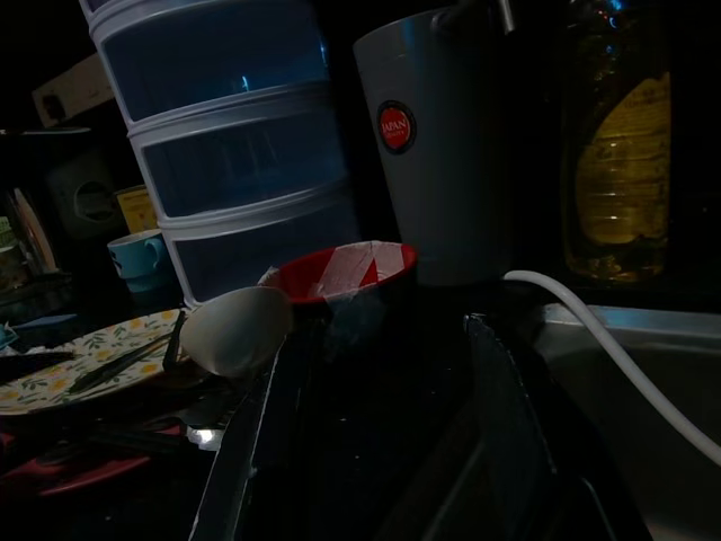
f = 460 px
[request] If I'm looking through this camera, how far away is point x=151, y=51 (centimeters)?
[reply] 46.7 cm
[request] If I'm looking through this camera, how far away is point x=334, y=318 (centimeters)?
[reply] 30.9 cm
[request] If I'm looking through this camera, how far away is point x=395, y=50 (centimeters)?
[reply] 38.9 cm
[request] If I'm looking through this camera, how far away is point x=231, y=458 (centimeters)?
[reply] 6.7 cm
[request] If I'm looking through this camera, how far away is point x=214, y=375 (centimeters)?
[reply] 31.5 cm
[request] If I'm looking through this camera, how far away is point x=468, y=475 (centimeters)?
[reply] 27.5 cm
